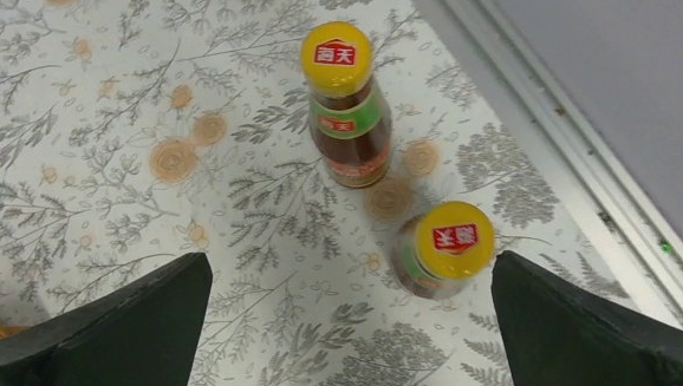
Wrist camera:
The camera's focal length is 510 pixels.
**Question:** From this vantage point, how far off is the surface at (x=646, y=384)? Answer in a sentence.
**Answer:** In this image, the depth of the surface at (x=646, y=384) is roughly 6.9 centimetres.

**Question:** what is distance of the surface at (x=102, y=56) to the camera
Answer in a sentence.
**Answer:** The estimated depth of the surface at (x=102, y=56) from the camera is 45.3 centimetres.

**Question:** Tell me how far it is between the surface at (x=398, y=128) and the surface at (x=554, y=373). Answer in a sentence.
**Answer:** The distance separating the surface at (x=398, y=128) and the surface at (x=554, y=373) is roughly 33.0 centimetres.

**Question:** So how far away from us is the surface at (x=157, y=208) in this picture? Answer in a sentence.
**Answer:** Measured from the camera, the surface at (x=157, y=208) is 42.3 centimetres away.

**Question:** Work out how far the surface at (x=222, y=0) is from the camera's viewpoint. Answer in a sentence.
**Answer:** Seen from the camera, the surface at (x=222, y=0) lies at a depth of 45.4 centimetres.

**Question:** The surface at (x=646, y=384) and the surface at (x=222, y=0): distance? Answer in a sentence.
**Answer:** The segment joining the surface at (x=646, y=384) and the surface at (x=222, y=0) has a length of 45.6 centimetres.

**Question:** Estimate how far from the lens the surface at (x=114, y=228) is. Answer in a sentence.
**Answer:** The distance from the camera to the surface at (x=114, y=228) comes out to 42.3 centimetres.

